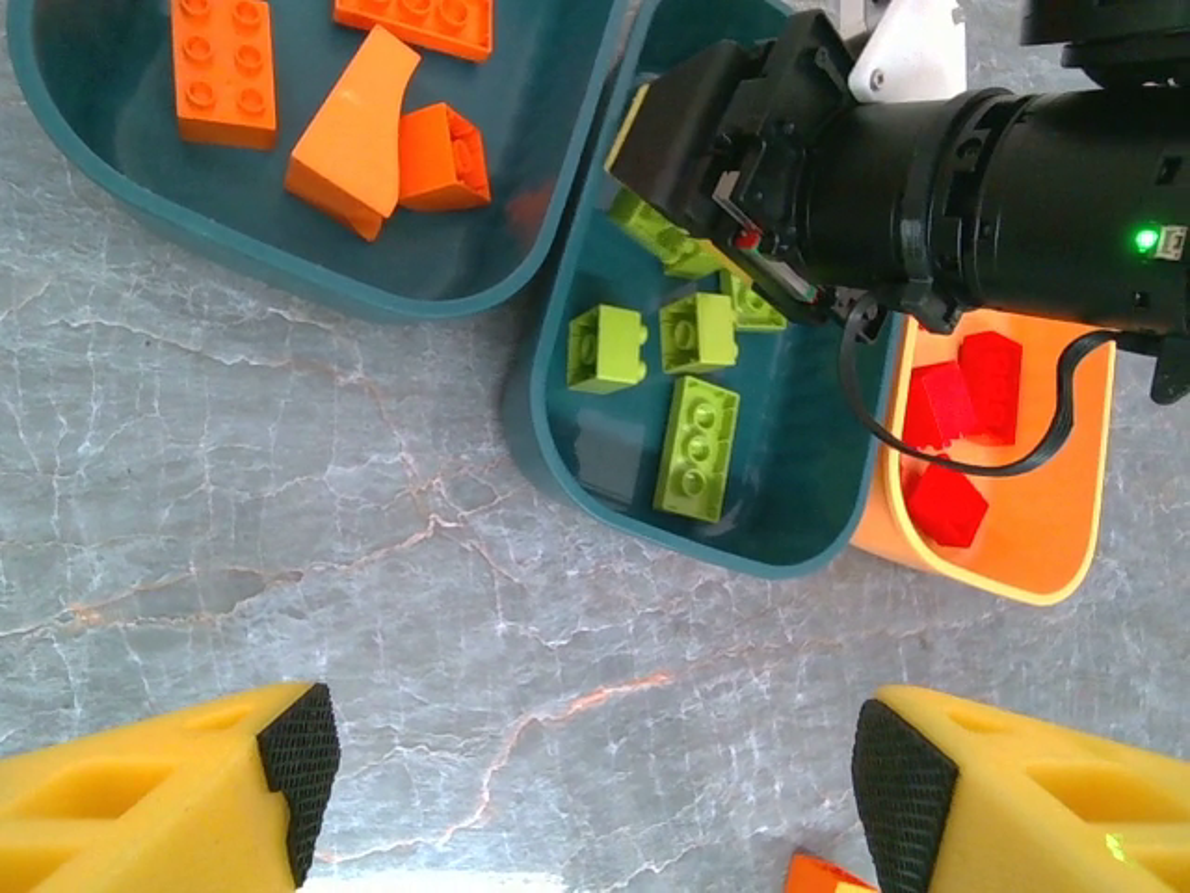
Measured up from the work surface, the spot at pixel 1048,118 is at 0.20 m.
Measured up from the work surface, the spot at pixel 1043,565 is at 0.05 m.
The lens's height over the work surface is 0.30 m.
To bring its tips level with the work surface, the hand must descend 0.21 m.
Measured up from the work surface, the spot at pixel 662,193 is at 0.11 m.
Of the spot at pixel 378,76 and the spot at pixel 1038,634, the spot at pixel 1038,634 is lower.
